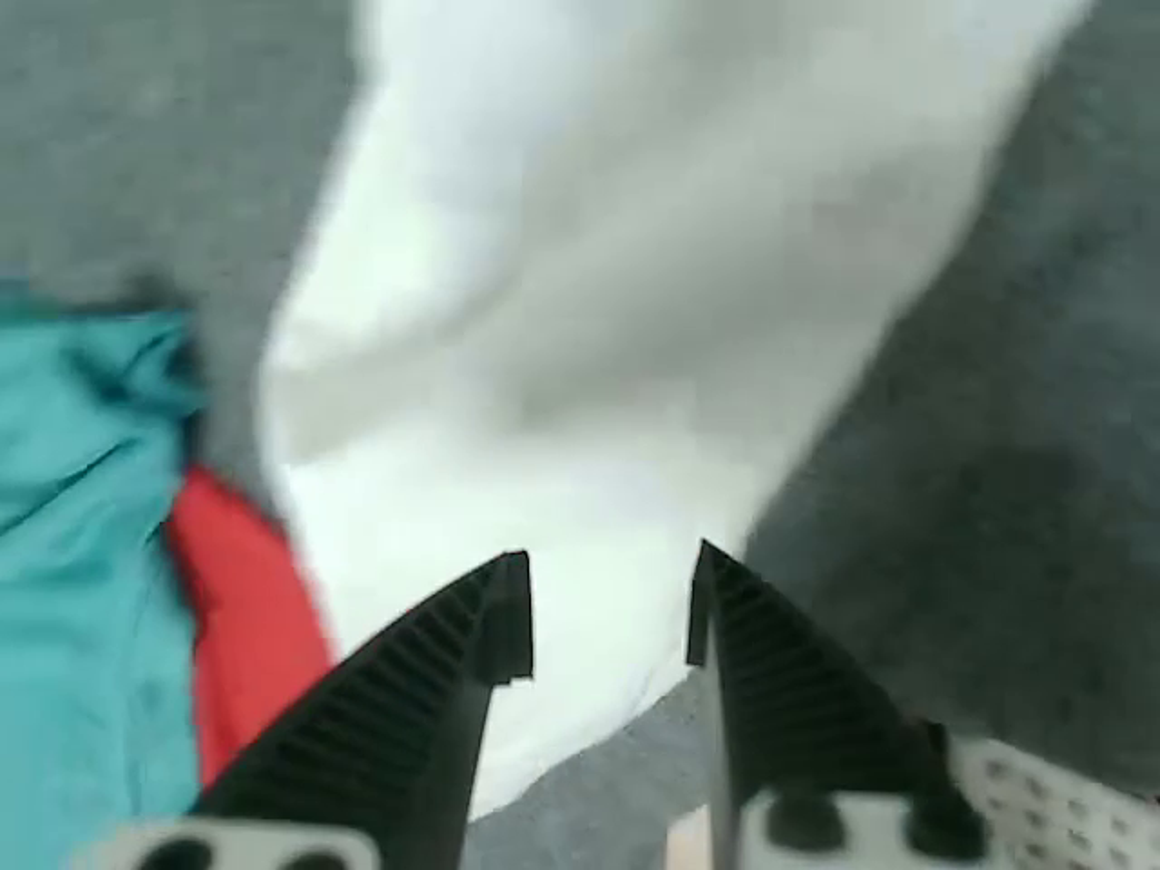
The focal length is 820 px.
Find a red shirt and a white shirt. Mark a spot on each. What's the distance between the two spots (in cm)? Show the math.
Red shirt: pixel (245, 617), depth ≈ 24.2 cm
White shirt: pixel (637, 272), depth ≈ 21.1 cm
Offset in the image plane ≈ 14.8 cm
Depth offset = 24.2 − 21.1 = 3.1 cm
Distance = √(offset in the image plane² + depth offset²) = √(14.8² + 3.1²) = 15.1 cm
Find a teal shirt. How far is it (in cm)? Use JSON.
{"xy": [73, 546], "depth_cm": 22.4}
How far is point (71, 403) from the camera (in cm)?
21.0
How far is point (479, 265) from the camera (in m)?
0.218
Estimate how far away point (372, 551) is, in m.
0.235
